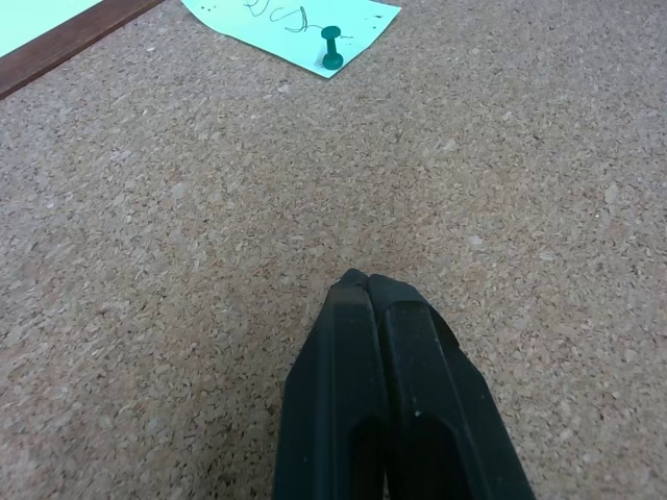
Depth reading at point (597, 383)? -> 10 centimeters, roughly.
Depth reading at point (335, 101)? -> 15 centimeters, roughly.
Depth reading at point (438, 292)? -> 11 centimeters, roughly.
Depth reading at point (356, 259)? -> 11 centimeters, roughly.
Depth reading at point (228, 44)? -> 16 centimeters, roughly.
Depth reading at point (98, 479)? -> 9 centimeters, roughly.
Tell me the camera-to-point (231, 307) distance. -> 11 centimeters from the camera.
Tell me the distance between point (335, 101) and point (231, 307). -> It comes to 8 centimeters.
